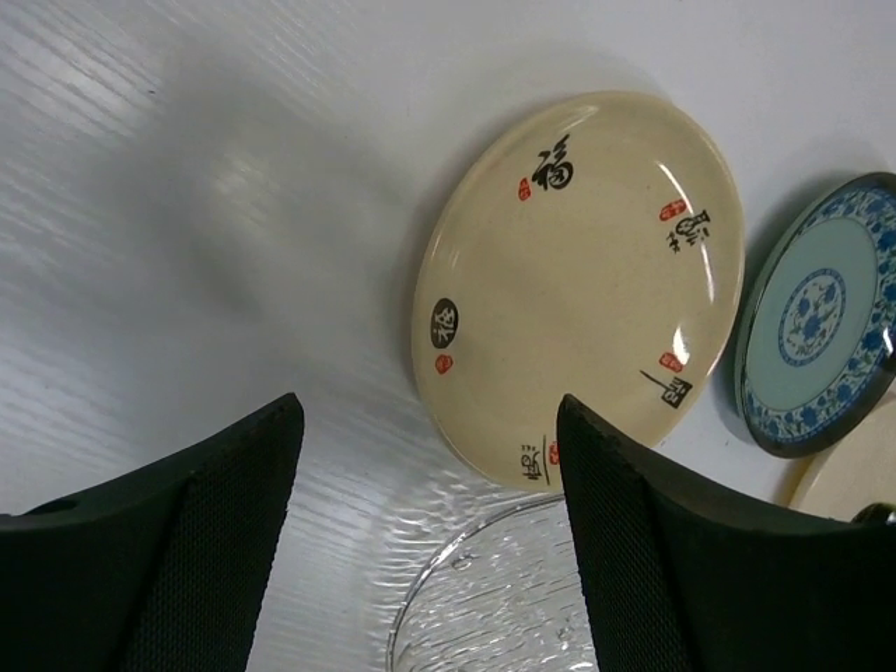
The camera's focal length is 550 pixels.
By how much, and which way, is the tan plate at (583, 269) off to the side of the gripper? Reply in plain English.
Should be 5.9 cm to the right.
Approach-axis distance from fingertips to the tan plate at (583, 269), please. Reply in plain English.
Close to 7.8 cm.
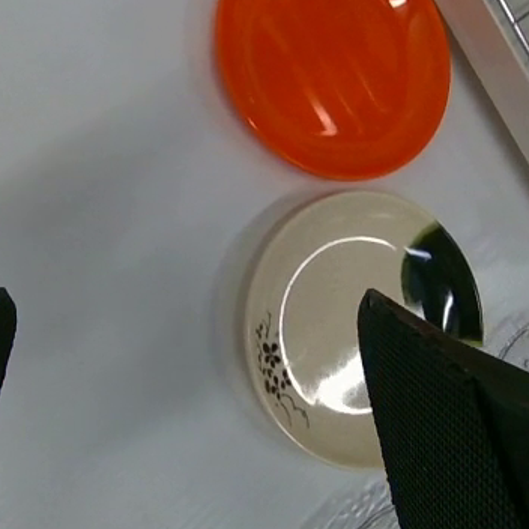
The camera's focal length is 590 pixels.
By how much, and which way, is the orange plate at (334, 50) off to the side of the gripper? Reply in plain English.
Should be 7.9 cm to the right.
Approach-axis distance from fingertips to the orange plate, please. Reply in plain English.
Close to 21.9 cm.
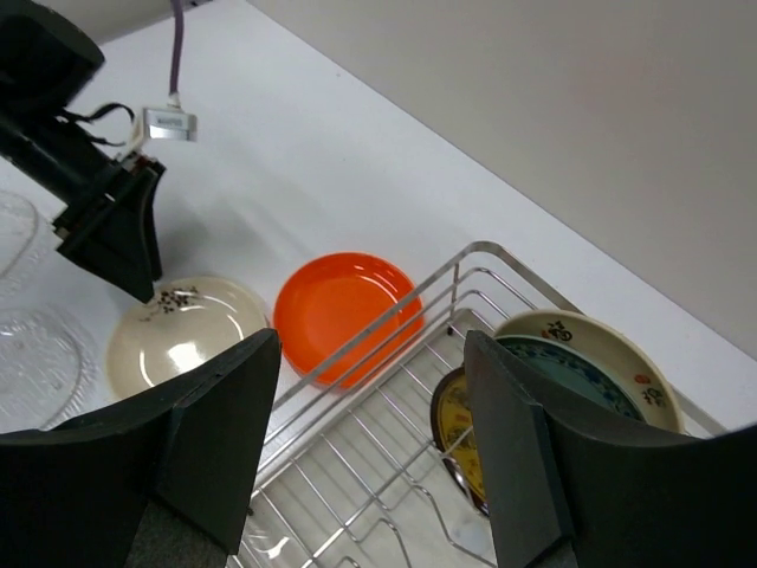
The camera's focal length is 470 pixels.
By how much, and which way, is the cream plate at (198, 316) off to the side of the gripper? Reply in plain English.
Should be 19.2 cm to the left.
Approach-axis distance from fingertips to the orange plate at (340, 290), please. Reply in plain English.
Close to 23.0 cm.
